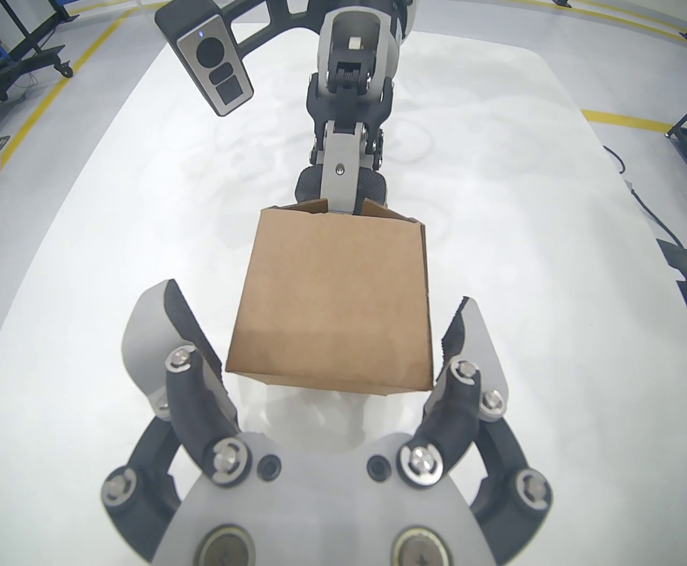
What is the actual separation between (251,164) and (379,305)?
22.2 cm

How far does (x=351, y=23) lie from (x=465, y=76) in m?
0.30

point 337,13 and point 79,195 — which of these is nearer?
point 337,13

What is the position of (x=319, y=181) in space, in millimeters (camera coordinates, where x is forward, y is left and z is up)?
(164, 6, 68)

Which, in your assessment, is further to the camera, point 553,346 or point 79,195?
point 79,195

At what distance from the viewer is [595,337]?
0.618ft

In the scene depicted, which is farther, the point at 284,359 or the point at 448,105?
the point at 448,105

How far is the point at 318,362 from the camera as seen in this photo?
0.314 feet

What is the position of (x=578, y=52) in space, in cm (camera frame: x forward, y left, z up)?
(149.7, -169.2, 159.6)

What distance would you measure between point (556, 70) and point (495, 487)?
2325mm

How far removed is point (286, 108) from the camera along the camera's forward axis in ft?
0.96

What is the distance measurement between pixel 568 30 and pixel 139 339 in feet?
10.21

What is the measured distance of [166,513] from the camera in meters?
0.06

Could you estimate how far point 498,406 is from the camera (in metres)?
0.08

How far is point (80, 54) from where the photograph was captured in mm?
1619

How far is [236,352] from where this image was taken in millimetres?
97

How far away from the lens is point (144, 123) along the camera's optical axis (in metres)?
0.28
